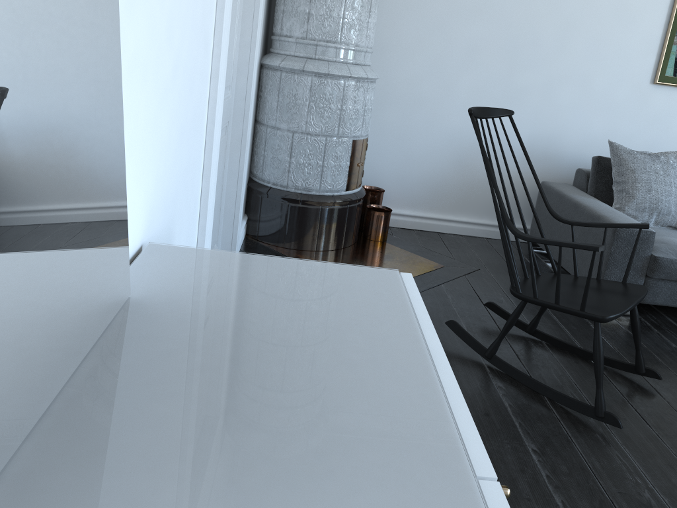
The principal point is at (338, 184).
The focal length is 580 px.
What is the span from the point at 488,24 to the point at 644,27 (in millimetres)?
1047

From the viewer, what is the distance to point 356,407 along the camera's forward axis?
916 cm

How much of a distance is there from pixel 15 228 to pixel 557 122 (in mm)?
3904

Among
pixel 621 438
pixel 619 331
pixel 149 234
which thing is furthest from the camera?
pixel 619 331

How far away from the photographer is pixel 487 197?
4.09 metres

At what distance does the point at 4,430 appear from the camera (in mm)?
559

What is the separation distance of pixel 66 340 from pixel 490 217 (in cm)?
371

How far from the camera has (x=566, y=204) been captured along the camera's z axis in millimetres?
3521

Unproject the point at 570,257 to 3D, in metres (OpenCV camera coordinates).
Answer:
(1.35, 0.43, 3.39)

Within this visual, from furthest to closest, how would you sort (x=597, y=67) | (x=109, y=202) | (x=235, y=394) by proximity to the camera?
1. (x=235, y=394)
2. (x=597, y=67)
3. (x=109, y=202)

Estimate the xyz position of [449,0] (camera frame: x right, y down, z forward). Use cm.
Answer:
(72, -119, 377)

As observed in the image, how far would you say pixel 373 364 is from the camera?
30.9 ft

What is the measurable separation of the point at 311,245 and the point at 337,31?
1221 mm

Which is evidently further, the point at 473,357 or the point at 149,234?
the point at 473,357

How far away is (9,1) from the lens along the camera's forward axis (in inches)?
21.3

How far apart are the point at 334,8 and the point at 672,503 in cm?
258

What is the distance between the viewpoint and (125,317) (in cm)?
946

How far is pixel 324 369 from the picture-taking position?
9477 millimetres

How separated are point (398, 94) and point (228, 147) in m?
1.50

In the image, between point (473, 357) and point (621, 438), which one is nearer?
point (621, 438)

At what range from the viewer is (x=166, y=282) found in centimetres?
981

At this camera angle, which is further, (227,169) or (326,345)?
(326,345)

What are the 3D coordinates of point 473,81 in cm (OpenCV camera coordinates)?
(91, -69, 390)
